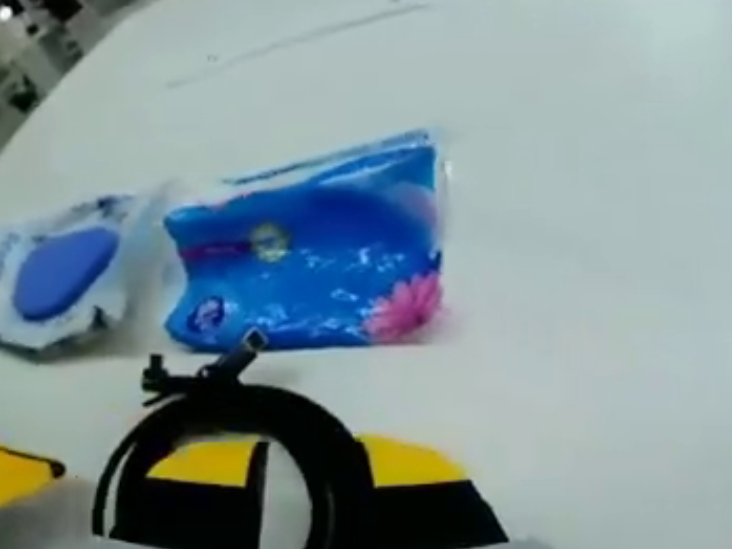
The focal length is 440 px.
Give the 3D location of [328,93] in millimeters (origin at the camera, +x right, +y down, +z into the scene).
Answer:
(-24, -124, 286)

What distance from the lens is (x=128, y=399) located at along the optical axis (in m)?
0.185

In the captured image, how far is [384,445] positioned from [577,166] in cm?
15.4

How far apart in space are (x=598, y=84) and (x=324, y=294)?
0.626 feet

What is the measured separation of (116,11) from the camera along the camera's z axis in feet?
6.711

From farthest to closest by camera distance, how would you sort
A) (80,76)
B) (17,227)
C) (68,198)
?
(80,76)
(68,198)
(17,227)

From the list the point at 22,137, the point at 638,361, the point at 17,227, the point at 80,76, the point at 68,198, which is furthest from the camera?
the point at 80,76

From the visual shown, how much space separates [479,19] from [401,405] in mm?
283

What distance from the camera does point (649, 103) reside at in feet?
0.628

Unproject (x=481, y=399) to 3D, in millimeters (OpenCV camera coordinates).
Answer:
(40, 43, 144)

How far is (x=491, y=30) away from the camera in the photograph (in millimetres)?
275

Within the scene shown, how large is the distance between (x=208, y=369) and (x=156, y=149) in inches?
9.54

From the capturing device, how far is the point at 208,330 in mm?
187

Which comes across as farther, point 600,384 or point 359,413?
point 359,413

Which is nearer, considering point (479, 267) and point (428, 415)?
point (428, 415)

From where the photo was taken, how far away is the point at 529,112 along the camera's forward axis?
215mm

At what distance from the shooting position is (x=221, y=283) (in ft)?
0.651

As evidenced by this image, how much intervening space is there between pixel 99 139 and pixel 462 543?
476mm

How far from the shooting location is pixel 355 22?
13.75 inches

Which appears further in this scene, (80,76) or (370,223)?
(80,76)

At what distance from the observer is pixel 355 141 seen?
245 mm

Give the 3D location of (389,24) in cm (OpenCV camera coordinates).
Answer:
(2.5, -20.6, 32.7)

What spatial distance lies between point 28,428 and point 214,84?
32.6 cm
